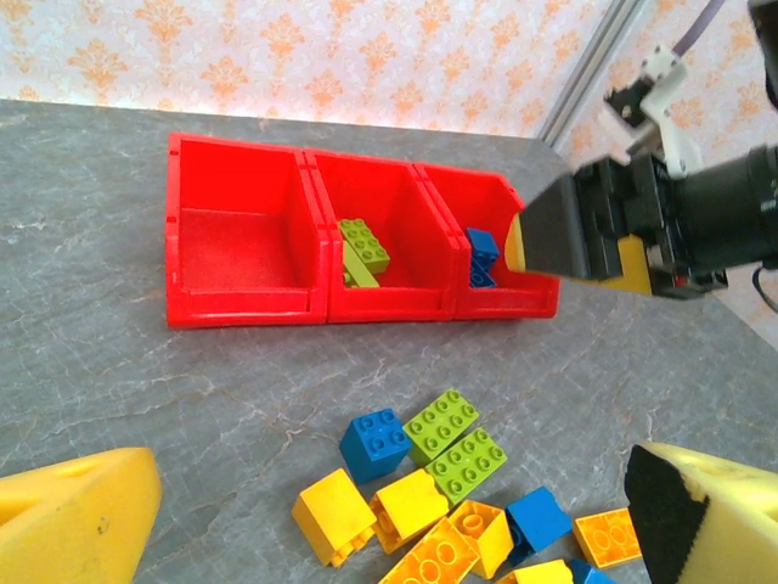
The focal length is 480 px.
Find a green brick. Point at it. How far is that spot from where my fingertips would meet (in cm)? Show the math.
Where the fingertips would meet: pixel (389, 470), depth ≈ 9.4 cm
Green brick: pixel (477, 455), depth ≈ 35.2 cm
Ahead = object depth - fingertip depth = 35.2 - 9.4 = 25.8 cm
Right of the fingertips ≈ 6.8 cm
Down from the fingertips ≈ 8.5 cm
Total distance = √(ahead² + right² + down²) = √(25.8² + 6.8² + 8.5²) = 28.0 cm
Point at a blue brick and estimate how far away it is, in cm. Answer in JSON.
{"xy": [373, 444], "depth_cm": 30.9}
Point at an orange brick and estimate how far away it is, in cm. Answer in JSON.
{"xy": [605, 535], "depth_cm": 33.5}
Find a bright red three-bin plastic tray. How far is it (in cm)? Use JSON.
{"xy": [255, 209], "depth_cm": 49.2}
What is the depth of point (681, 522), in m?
0.07
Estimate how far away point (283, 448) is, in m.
0.33
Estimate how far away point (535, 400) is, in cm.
43.5
